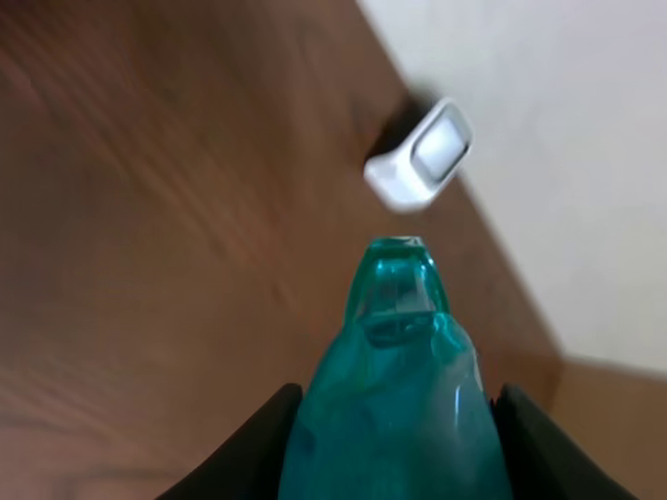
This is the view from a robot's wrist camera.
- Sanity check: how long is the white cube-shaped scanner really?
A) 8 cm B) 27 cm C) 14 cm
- C
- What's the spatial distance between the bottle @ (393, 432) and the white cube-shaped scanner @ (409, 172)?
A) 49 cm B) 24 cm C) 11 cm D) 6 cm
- A
